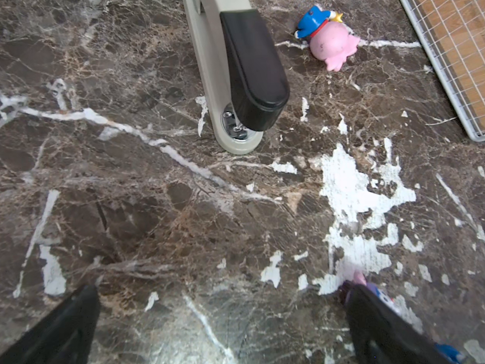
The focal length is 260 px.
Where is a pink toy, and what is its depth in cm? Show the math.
Location: (333, 45)
Edge pixels: (317, 30), (347, 57)
Span in pixels = √((347 - 317)² + (57 - 30)²) = 40 px
Physical span ≈ 3.4 cm
Distance = focal length × physical span / span in pixels = 260 × 3.4 / 40 = 22.1 cm
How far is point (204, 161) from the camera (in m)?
0.180
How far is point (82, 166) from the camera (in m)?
0.160
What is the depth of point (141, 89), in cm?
18.0
